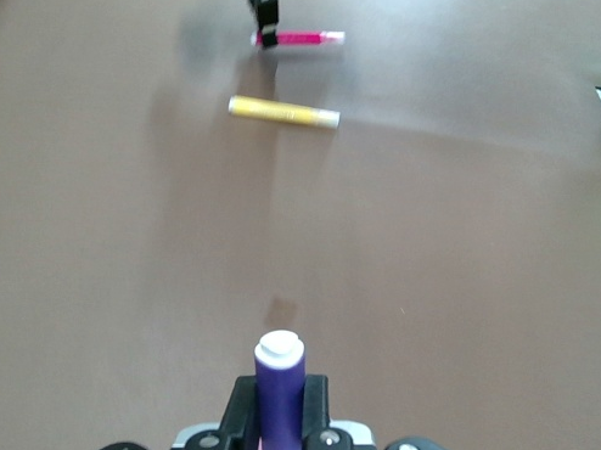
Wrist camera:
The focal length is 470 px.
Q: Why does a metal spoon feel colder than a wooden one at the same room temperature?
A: Metal conducts heat away from your hand faster than wood does.
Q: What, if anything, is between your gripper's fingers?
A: A purple cylinder with a white end, which looks like a marker, is between my gripper's fingers.
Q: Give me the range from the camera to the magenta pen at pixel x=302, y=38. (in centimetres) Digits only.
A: 68.1
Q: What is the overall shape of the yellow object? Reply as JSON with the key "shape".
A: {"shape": "cylinder"}
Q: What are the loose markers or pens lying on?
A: A brown, slightly shiny surface
